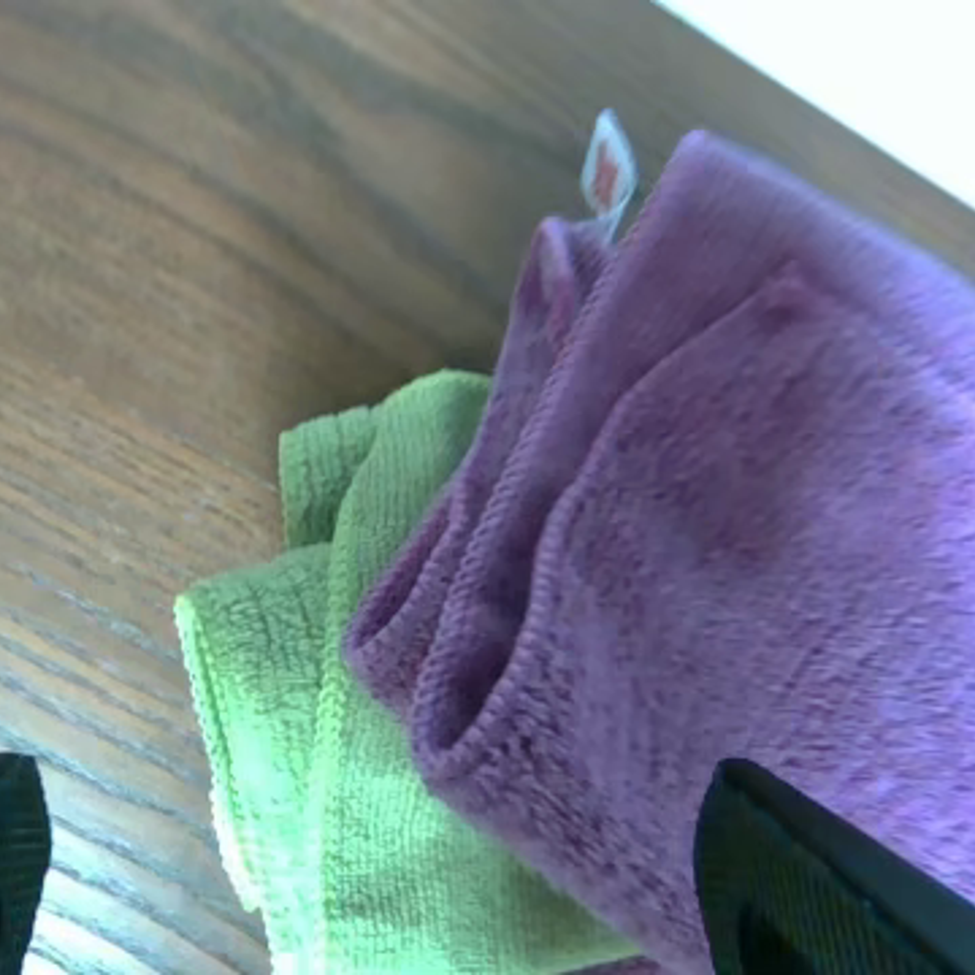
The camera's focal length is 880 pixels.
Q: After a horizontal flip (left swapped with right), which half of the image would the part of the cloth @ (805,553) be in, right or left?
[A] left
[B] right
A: [A]
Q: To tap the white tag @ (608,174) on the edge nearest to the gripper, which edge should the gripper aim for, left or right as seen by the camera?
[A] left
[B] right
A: [A]
